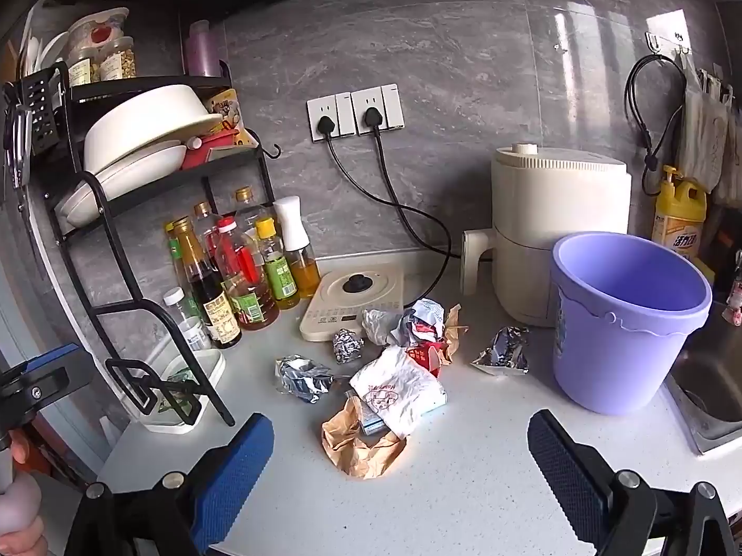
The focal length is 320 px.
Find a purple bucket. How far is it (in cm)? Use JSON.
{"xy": [615, 303], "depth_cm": 22.5}
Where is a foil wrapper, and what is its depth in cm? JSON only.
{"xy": [505, 358], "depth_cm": 38.8}
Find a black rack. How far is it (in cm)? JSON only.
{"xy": [135, 377], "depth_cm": 39.1}
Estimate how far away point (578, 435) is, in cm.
30.4
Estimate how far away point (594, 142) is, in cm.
47.7
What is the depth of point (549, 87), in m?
0.431
